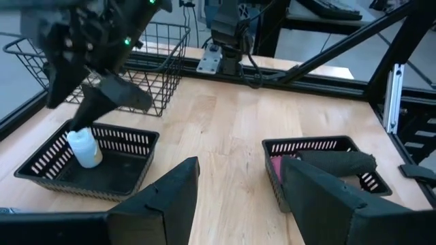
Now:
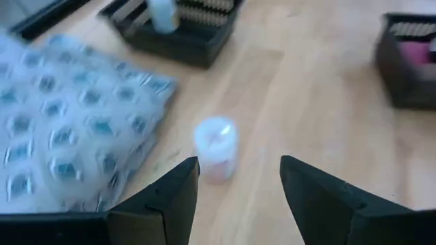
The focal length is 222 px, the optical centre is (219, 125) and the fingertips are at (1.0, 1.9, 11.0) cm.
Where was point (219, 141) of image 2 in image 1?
out of view
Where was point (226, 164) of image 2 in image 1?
out of view
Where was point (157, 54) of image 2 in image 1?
[81, 195]
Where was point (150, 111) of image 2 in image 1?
out of view
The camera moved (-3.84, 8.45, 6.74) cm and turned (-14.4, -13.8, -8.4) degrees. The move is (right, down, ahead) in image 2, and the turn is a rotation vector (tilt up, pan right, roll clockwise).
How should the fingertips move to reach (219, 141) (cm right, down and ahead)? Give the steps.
In image 1: out of view, so can't triangulate
Estimated depth ≈ 15.6 cm
Right of the camera = (x − centre x) × depth ÷ focal length = (219 − 219) × 15.6 ÷ 222 = 0.0 cm
Down from the camera = (y − centre y) × depth ÷ focal length = (141 − 125) × 15.6 ÷ 222 = 1.1 cm
From the fingertips = (right, down, depth) − fingertips = (0.0, 1.1, 15.6) − (1.0, 1.9, 11.0) = (-1.0, -0.8, 4.6) cm
Would closing now pinch that exact spot? no
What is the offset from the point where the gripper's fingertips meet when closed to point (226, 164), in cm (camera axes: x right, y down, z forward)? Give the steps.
In image 1: out of view, so can't triangulate
Estimated depth ≈ 17.4 cm
Right of the camera = (x − centre x) × depth ÷ focal length = (226 − 219) × 17.4 ÷ 222 = 0.5 cm
Down from the camera = (y − centre y) × depth ÷ focal length = (164 − 125) × 17.4 ÷ 222 = 3.1 cm
From the fingertips = (right, down, depth) − fingertips = (0.5, 3.1, 17.4) − (1.0, 1.9, 11.0) = (-0.5, 1.2, 6.4) cm
Would closing now pinch that exact spot? no
